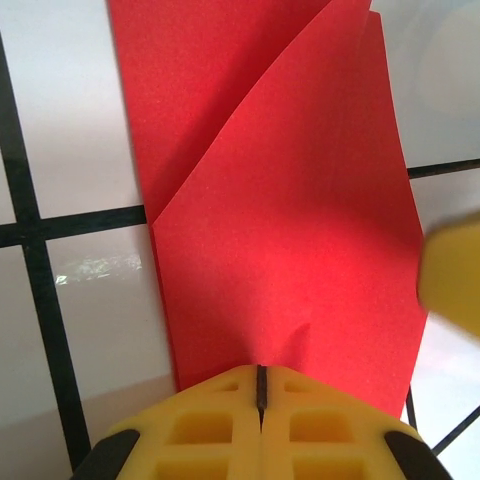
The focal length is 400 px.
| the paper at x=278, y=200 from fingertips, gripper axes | 0.2 inches right / 1.4 inches up / 1.1 inches forward |
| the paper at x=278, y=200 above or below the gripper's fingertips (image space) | above |
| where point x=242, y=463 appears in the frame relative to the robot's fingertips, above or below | below |
